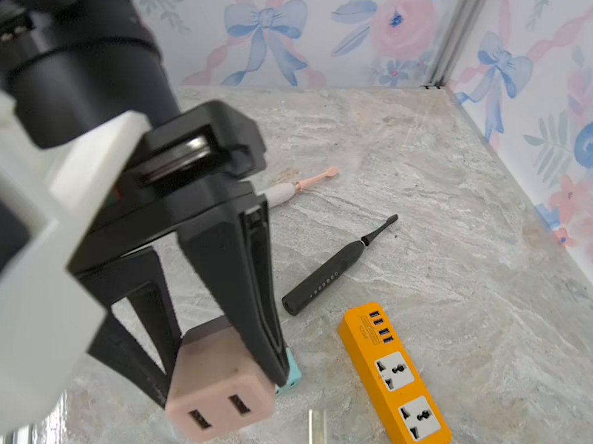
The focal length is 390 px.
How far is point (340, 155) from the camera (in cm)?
62.3
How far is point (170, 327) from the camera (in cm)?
18.2
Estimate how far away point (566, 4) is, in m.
0.598
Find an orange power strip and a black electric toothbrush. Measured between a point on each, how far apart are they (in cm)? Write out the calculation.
Orange power strip: at (412, 421), depth ≈ 38.8 cm
Black electric toothbrush: at (335, 266), depth ≈ 48.1 cm
Difference in the image plane ≈ 16.4 cm
Depth difference = 48.1 - 38.8 = 9.3 cm
Straight-line distance = √(difference in the image plane² + depth difference²) = √(16.4² + 9.3²) = 18.9 cm
